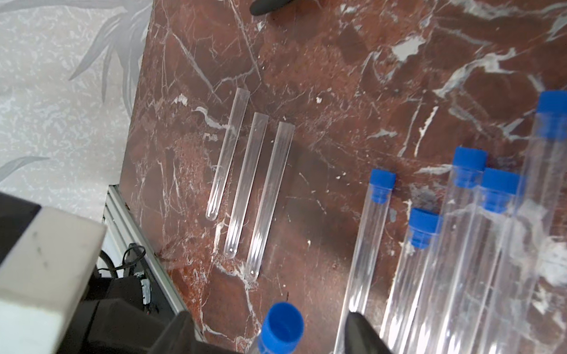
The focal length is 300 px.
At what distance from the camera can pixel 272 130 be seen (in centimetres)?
29.8

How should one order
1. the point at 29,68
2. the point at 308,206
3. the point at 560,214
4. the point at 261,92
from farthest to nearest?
the point at 29,68
the point at 261,92
the point at 308,206
the point at 560,214

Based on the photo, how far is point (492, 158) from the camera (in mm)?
173

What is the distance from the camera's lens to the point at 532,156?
15.7 cm

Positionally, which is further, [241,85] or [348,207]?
[241,85]

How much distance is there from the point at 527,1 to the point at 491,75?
3.8 cm

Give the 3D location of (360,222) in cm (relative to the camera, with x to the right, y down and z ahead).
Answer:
(5.3, 2.9, 21.7)

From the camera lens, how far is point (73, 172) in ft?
2.077

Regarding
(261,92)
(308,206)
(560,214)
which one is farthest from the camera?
(261,92)

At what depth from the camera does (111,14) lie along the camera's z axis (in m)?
0.569

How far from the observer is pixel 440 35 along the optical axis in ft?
0.629

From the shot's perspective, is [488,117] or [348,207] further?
[348,207]

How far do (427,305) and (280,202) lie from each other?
0.140m

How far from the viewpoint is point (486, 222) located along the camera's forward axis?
17.3 cm

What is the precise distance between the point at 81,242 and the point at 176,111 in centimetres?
39.5

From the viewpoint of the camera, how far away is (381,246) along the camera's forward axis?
21.7cm

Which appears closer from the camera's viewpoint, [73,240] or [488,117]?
[73,240]

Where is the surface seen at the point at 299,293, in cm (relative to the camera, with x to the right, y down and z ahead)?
(1.3, 9.2, 26.8)

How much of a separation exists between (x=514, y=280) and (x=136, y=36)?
705 mm

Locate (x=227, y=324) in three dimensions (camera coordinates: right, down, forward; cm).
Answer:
(-6.3, 14.9, 34.1)

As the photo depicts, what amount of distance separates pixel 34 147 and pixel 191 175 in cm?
40.5

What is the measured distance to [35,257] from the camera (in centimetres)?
8.1
